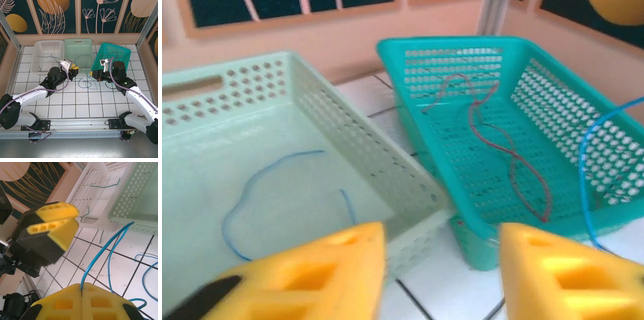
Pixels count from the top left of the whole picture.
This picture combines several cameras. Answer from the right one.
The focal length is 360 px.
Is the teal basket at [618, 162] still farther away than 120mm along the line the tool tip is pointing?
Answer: yes
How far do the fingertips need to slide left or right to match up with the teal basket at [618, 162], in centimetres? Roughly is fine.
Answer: Laterally, the teal basket at [618, 162] lies away from the gripper tips by 21cm to the right.
